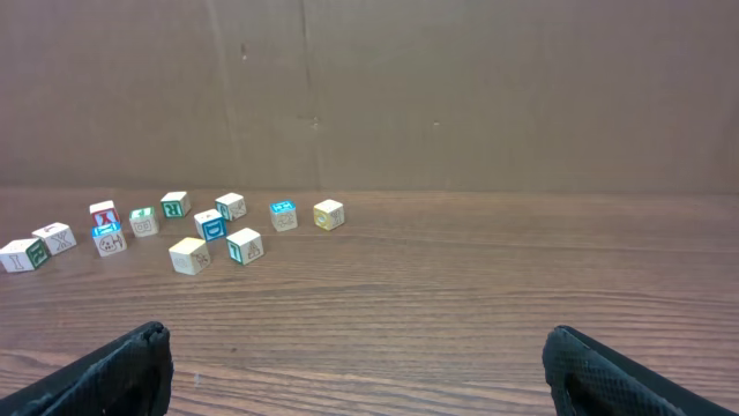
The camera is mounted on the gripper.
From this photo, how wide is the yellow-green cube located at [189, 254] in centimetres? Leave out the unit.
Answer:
4.4
